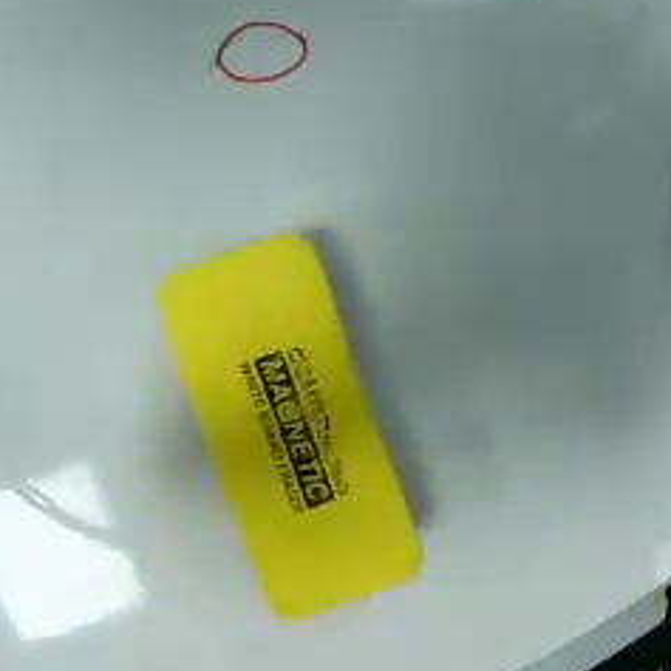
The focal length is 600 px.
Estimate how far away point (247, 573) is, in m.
0.188
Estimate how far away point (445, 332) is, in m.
0.204
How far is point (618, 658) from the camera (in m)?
0.201
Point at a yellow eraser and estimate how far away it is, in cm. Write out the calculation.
Position in the image: (253, 327)
Endpoints: (228, 252), (351, 599)
Apparent span = sqrt((351 - 228)^2 + (599 - 252)^2) = 368 px
True span ≈ 10.9 cm
Depth = focal length * true span / apparent span = 600 * 10.9 / 368 = 17.8 cm
